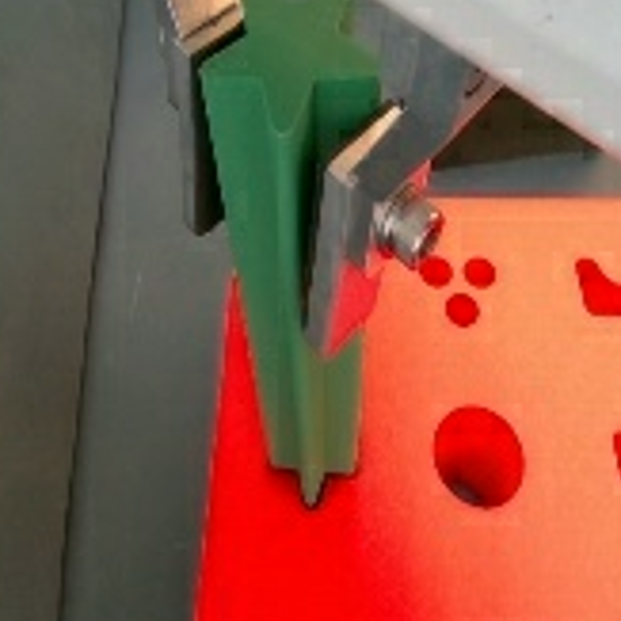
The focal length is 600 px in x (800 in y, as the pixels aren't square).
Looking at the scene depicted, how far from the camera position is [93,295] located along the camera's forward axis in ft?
1.154

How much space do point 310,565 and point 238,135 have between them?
5.43 inches

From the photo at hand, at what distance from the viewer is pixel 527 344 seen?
274 millimetres

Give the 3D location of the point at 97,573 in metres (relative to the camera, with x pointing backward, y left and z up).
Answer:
(-0.269, 0.102, -0.094)

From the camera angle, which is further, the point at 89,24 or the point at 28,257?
the point at 89,24

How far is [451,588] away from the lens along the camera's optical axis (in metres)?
0.221

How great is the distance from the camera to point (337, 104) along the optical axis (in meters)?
0.125

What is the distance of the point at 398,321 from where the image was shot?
28.0 centimetres

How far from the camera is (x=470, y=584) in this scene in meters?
0.221

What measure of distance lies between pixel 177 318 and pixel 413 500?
168mm

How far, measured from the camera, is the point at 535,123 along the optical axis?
0.396 meters

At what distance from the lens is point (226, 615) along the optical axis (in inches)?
8.40

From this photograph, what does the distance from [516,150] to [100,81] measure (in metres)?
0.288

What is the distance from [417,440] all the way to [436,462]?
0.074 feet

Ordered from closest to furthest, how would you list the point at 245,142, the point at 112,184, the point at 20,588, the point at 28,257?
the point at 245,142
the point at 20,588
the point at 28,257
the point at 112,184

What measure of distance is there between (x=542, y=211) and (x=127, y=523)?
9.30 inches

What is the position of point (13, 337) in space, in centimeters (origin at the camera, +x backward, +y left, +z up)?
(-28.8, 15.1, -1.0)

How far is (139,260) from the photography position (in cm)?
36.5

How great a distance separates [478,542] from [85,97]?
33.3 cm

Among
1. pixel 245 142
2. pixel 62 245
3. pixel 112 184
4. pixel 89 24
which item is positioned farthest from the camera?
pixel 89 24

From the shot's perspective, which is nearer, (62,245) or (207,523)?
(207,523)

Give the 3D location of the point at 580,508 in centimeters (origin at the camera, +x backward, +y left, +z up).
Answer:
(-23.7, -10.3, -5.7)

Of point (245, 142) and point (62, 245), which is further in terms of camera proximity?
point (62, 245)
